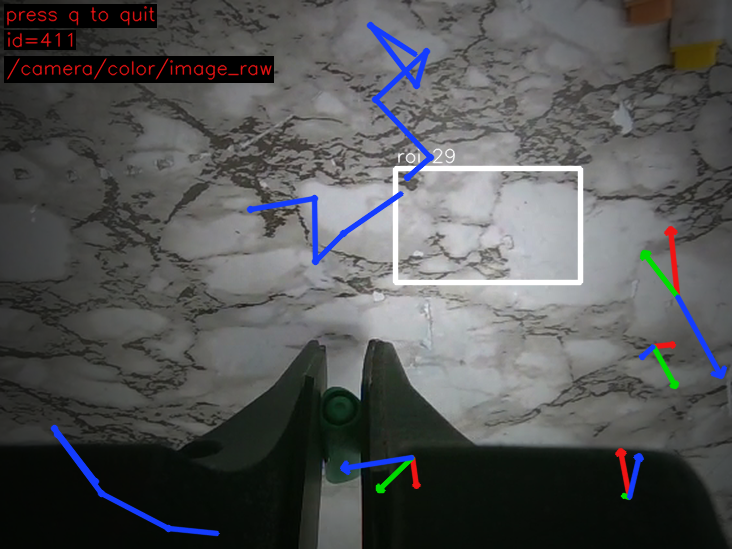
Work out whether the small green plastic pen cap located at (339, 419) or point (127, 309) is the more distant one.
point (127, 309)

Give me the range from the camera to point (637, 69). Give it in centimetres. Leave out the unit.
14.9

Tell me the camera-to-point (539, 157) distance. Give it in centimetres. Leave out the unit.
15.2

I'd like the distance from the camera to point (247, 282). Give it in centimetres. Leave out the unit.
14.7

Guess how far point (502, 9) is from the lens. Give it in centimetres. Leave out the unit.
13.7

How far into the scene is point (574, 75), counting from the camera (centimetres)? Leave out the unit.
14.6

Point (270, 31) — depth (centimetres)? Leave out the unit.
12.9

